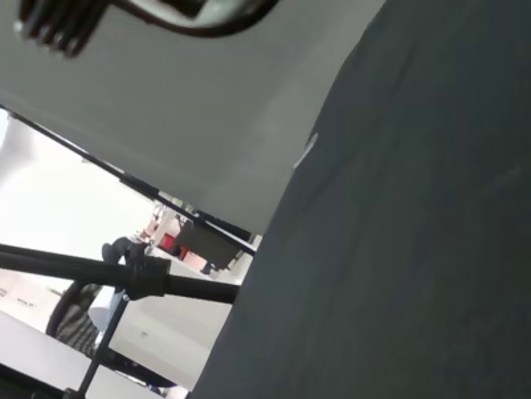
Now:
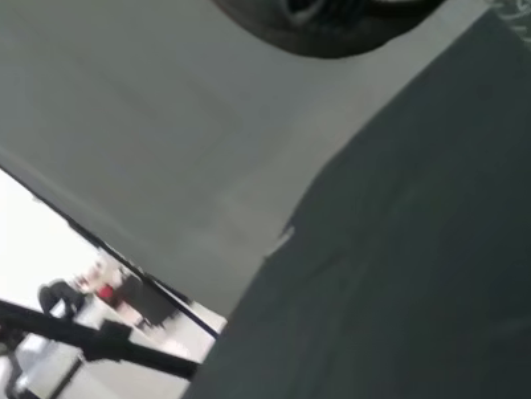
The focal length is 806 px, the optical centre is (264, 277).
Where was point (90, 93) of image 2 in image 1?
[107, 37]
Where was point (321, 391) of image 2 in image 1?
[343, 284]
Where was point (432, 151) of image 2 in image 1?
[440, 22]
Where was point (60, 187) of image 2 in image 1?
[96, 139]
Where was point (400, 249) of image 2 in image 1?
[412, 128]
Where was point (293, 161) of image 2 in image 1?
[320, 71]
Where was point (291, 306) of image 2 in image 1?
[317, 210]
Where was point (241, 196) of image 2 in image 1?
[274, 118]
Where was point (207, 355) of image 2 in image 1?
[247, 276]
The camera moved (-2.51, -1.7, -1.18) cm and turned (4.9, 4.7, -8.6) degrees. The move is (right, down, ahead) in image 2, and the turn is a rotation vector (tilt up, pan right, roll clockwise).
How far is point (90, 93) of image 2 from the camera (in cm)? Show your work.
Same point in image 1: (107, 37)
Lens distortion: small
Corrected for the turn = (107, 37) rotated by (-4.9, -4.7, 8.6) degrees = (74, 81)
Parallax in x = 74 - 90 = -16 px
Pixels from centre = 74 - 264 = -190 px
Depth = (focal length · move right - pixels from centre · move ahead) / parallax = (806 · (-2.51) - (-190) · (-1.18)) / (-16) = (-2023.06 - 224.2) / (-16) = -2247.26 / (-16) = 140.5 cm
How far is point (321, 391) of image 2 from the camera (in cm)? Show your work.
Same point in image 1: (343, 284)
Lens distortion: small
Corrected for the turn = (343, 284) rotated by (-4.9, -4.7, 8.6) degrees = (270, 360)
Parallax in x = 270 - 321 = -51 px
Pixels from centre = 270 - 264 = 6 px
Depth = (focal length · move right - pixels from centre · move ahead) / parallax = (806 · (-2.51) - 6 · (-1.18)) / (-51) = (-2023.06 - (-7.08)) / (-51) = -2015.98 / (-51) = 39.5 cm
